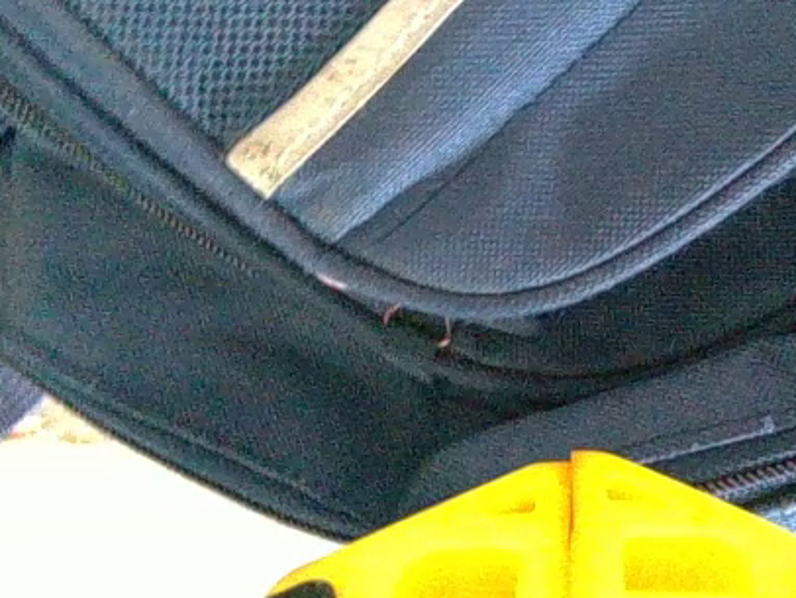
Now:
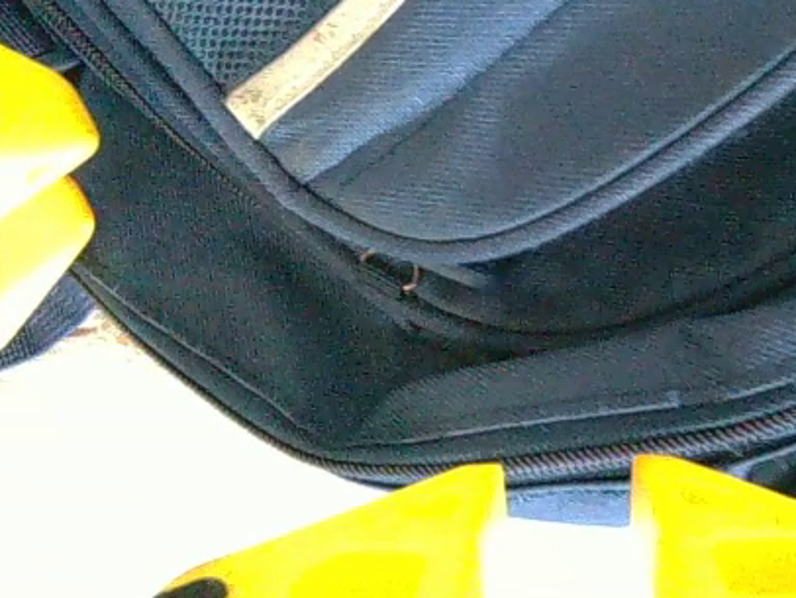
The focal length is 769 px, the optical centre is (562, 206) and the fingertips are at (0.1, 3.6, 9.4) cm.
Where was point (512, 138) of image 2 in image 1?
[574, 172]
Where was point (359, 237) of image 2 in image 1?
[405, 298]
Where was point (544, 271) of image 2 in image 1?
[597, 310]
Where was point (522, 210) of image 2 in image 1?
[594, 250]
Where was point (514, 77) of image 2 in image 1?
[569, 105]
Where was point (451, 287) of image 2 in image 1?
[496, 338]
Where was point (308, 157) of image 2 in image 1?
[335, 213]
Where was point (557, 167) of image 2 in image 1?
[630, 201]
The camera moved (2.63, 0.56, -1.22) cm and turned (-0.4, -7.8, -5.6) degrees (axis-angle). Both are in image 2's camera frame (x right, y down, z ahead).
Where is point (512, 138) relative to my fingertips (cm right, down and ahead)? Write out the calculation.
Match in image 1: (574, 172)
Lens distortion: small
Corrected for the turn = (574, 172) rotated by (0.4, 7.8, 5.6) degrees = (683, 173)
Shift in x = 683 − 512 = 171 px
Pixels from centre = 683 − 562 = 121 px
Depth = (focal length × move right − pixels from centre × move ahead) ÷ shift = (769 × 2.63 − 121 × (-1.22)) ÷ 171 = (2022.47 − (-147.62)) ÷ 171 = 2170.09 ÷ 171 = 12.7 cm
Right of the camera = (x − centre x) × depth ÷ focal length = (512 − 562) × 12.7 ÷ 769 = -0.8 cm
Down from the camera = (y − centre y) × depth ÷ focal length = (138 − 206) × 12.7 ÷ 769 = -1.1 cm
Offset = (right, down, depth) − fingertips = (-0.8, -1.1, 12.7) − (0.1, 3.6, 9.4) = (-0.9, -4.7, 3.3) cm
If I closed now, would that point be between the fingertips? no
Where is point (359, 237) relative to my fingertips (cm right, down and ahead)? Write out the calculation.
Match in image 1: (405, 298)
Lens distortion: small
Corrected for the turn = (405, 298) rotated by (0.4, 7.8, 5.6) degrees = (504, 280)
Shift in x = 504 − 359 = 145 px
Pixels from centre = 504 − 562 = -58 px
Depth = (focal length × move right − pixels from centre × move ahead) ÷ shift = (769 × 2.63 − (-58) × (-1.22)) ÷ 145 = (2022.47 − 70.76) ÷ 145 = 1951.71 ÷ 145 = 13.5 cm
Right of the camera = (x − centre x) × depth ÷ focal length = (359 − 562) × 13.5 ÷ 769 = -3.6 cm
Down from the camera = (y − centre y) × depth ÷ focal length = (237 − 206) × 13.5 ÷ 769 = 0.5 cm
Offset = (right, down, depth) − fingertips = (-3.6, 0.5, 13.5) − (0.1, 3.6, 9.4) = (-3.7, -3.1, 4.1) cm
If I closed now, would that point be between the fingertips? no
